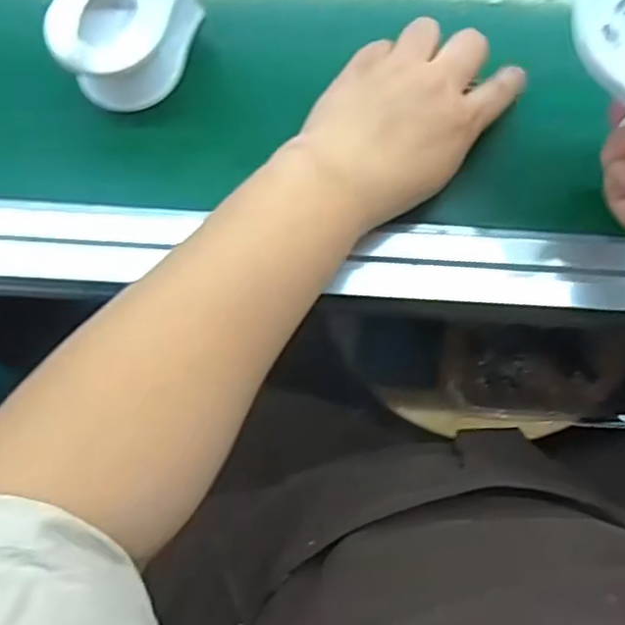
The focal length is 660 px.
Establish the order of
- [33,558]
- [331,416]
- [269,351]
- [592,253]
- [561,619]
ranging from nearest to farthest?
[33,558], [561,619], [269,351], [592,253], [331,416]

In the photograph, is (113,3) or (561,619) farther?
(113,3)

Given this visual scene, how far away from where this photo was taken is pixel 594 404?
563 mm

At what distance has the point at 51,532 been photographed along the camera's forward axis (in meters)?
0.229

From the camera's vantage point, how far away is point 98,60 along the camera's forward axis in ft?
1.165

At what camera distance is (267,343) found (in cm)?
31.1

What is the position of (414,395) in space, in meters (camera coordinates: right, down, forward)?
(0.088, 0.071, 0.568)

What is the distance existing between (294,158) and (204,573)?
26.0 cm

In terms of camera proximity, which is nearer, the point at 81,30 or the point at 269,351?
the point at 269,351

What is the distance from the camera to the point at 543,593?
0.942 feet

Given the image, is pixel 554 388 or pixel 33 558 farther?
pixel 554 388

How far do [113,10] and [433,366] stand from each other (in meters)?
0.365

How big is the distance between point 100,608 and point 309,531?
7.01 inches

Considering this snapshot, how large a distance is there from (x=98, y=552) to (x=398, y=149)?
0.223 m

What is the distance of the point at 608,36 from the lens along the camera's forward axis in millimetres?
265

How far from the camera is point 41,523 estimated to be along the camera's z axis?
0.752ft

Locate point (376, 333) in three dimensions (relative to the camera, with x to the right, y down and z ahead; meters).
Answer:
(0.055, 0.017, 0.565)

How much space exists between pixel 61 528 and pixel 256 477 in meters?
0.217

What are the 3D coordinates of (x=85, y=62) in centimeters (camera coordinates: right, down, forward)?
(-12.3, -13.5, 35.2)

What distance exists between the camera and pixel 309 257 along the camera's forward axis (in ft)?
1.041

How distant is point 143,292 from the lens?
0.932 ft

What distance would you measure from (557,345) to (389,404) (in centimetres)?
15.1

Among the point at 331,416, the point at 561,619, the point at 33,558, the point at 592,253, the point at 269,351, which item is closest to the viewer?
the point at 33,558
